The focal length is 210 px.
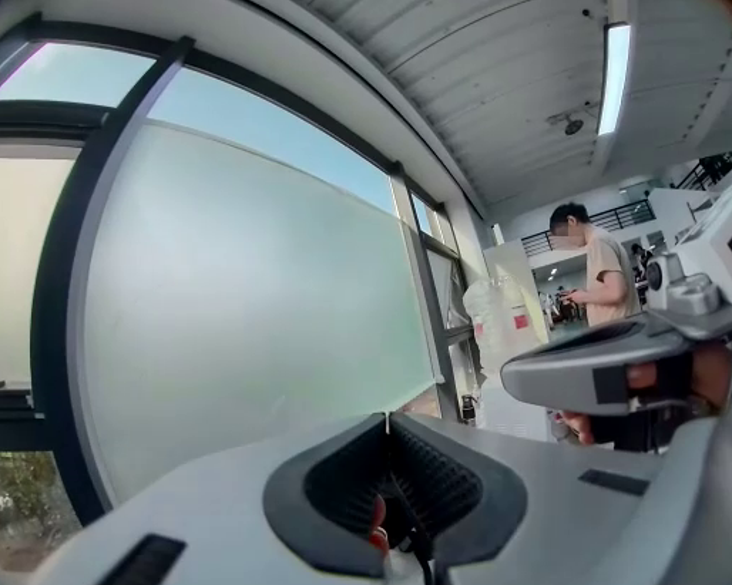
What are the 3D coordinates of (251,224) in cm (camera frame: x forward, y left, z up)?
(73.5, 42.1, 25.4)

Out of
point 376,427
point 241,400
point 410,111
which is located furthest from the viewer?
point 410,111

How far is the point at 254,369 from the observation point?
601 millimetres

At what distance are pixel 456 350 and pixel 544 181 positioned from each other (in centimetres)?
295.2

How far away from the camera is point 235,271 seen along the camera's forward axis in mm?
652

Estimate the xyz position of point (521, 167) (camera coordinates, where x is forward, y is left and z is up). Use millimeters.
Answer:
(2186, -1975, 1671)

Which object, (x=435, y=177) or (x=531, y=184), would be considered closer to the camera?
(x=435, y=177)

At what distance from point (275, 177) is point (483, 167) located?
2.49 meters

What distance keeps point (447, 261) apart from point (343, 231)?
136.6 cm

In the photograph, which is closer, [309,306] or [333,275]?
[309,306]

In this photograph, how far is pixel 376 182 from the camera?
1590 mm

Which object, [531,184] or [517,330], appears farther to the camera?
[531,184]

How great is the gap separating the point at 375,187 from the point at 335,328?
3.842 feet

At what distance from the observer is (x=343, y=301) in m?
0.97

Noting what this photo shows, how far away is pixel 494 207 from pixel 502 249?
1652mm

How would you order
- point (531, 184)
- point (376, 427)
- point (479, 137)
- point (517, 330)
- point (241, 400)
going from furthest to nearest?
point (531, 184)
point (479, 137)
point (517, 330)
point (241, 400)
point (376, 427)

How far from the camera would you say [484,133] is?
5.656ft

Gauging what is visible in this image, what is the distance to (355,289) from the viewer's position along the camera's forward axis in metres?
1.04

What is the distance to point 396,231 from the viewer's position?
1536 mm

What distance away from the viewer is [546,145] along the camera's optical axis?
1.77 meters

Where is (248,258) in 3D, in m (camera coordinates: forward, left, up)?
(0.696, 0.404, 0.121)

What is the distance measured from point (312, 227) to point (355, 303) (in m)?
0.41

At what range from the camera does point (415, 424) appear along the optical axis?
87mm
